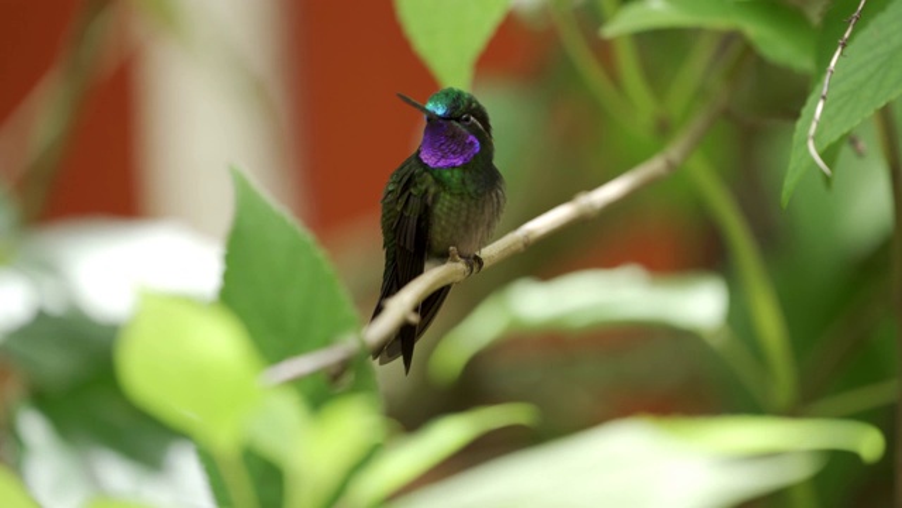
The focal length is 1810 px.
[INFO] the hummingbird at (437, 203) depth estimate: 19.4 in.
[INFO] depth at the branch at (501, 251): 18.2 in.
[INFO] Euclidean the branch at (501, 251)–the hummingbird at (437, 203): 1.5 in.
